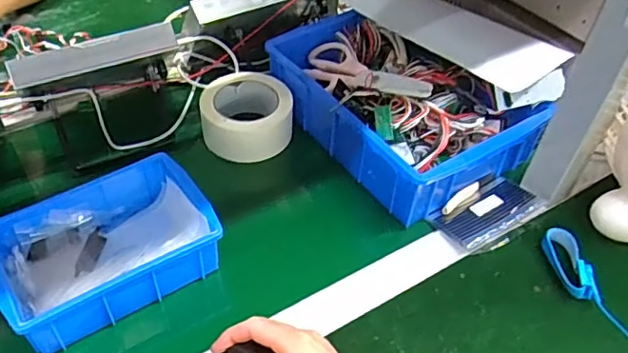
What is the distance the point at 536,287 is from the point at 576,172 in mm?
132

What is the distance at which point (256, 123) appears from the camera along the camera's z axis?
65.2cm

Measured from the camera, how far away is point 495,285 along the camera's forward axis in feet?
1.869

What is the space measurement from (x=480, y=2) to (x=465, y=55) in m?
0.133

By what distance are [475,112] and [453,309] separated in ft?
0.720

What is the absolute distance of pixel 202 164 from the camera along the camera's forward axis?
2.353 feet

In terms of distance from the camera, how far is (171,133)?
0.688m

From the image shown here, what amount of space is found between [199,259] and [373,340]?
17.9 cm

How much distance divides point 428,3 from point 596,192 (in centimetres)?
29.7

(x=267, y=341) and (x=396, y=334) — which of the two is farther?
(x=396, y=334)

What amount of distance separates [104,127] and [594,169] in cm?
58.5

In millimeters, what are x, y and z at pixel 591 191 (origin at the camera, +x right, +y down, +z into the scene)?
(290, 17, 620)

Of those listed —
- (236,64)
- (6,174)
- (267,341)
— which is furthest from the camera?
(236,64)

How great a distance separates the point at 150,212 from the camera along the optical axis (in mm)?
608

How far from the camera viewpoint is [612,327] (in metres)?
0.533

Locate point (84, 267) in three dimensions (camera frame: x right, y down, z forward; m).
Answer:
(-0.228, 0.090, 0.542)

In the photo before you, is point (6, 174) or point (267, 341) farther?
point (6, 174)

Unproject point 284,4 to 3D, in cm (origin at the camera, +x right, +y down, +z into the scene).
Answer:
(-4.1, -22.2, 74.0)

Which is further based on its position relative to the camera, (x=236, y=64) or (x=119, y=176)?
(x=236, y=64)

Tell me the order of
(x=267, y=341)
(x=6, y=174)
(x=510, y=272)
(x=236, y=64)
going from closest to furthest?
1. (x=267, y=341)
2. (x=510, y=272)
3. (x=6, y=174)
4. (x=236, y=64)

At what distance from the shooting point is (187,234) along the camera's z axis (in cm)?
56.6

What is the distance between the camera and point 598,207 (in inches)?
23.69

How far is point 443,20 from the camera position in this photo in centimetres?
69.2
